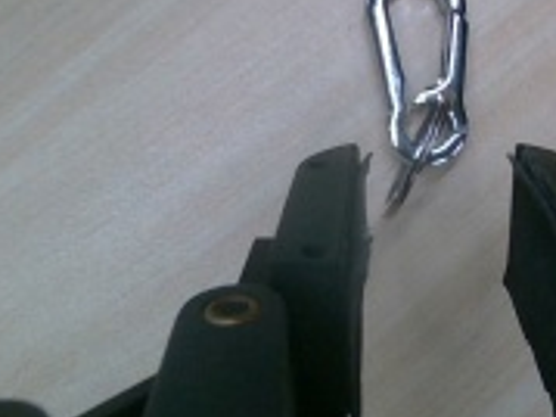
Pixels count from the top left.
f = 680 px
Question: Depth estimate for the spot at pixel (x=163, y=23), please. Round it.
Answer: 6 inches

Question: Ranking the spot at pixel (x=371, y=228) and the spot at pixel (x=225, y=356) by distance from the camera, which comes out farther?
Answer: the spot at pixel (x=371, y=228)

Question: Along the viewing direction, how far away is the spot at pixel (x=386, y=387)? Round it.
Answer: 6 inches

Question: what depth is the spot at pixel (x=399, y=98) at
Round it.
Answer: 6 inches

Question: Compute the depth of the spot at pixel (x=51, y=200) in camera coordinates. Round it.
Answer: 6 inches

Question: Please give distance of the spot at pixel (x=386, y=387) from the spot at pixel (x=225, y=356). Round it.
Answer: 4 inches

